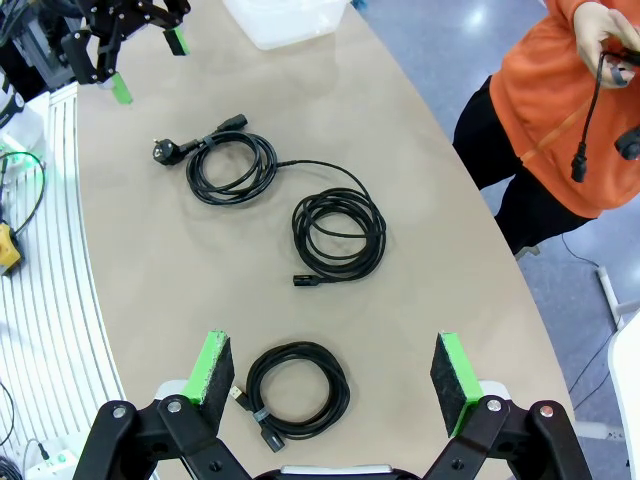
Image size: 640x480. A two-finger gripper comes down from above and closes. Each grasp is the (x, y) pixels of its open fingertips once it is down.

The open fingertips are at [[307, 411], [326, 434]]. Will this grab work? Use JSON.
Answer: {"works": true}

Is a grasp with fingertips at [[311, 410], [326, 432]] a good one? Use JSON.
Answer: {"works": true}

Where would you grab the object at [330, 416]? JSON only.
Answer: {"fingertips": [[315, 402], [332, 429]]}

